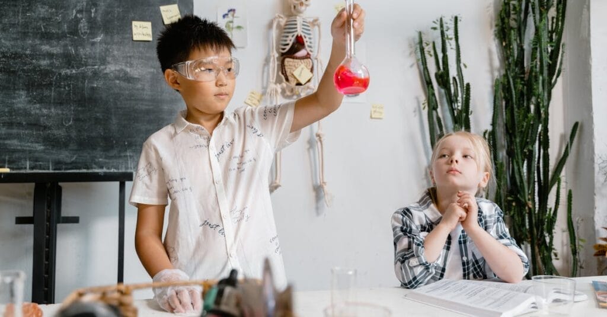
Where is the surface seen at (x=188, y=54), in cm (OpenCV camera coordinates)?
(-35, -31, 152)

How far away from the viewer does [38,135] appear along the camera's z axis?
7.94 feet

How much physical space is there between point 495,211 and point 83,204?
207cm

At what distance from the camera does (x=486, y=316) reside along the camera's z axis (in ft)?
3.46

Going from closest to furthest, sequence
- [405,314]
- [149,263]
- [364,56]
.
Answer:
[405,314] → [149,263] → [364,56]

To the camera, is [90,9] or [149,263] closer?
[149,263]

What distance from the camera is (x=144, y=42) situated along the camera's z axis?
2545 mm

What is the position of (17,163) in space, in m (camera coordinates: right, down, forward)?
(-1.36, 0.03, 2.39)

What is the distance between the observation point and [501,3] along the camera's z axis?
10.2 ft

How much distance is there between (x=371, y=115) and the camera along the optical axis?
2.98 meters

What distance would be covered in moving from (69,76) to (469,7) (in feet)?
7.63

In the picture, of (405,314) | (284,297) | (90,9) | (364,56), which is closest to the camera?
(284,297)

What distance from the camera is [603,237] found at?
110 inches

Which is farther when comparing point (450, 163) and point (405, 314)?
point (450, 163)

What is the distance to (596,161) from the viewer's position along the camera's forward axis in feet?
9.48

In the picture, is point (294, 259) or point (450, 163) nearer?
point (450, 163)

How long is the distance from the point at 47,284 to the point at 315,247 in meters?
1.38

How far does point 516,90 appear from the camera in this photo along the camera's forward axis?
293 centimetres

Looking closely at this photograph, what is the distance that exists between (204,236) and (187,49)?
0.57 meters

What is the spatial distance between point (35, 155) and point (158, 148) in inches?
49.6

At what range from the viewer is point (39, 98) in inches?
96.0

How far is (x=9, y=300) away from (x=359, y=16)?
3.25 feet

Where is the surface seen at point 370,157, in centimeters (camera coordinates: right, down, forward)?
(40, 0, 299)
